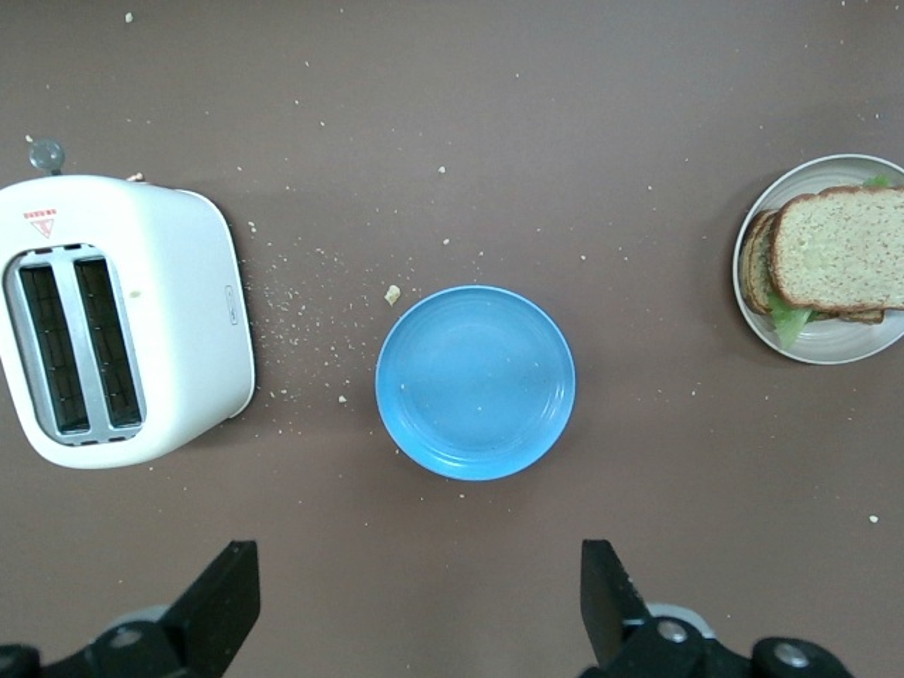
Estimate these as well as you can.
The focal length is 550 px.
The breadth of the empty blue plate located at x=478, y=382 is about 0.198 m.
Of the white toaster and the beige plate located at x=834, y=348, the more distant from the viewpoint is the beige plate.
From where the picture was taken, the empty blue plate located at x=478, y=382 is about 0.559 m away.
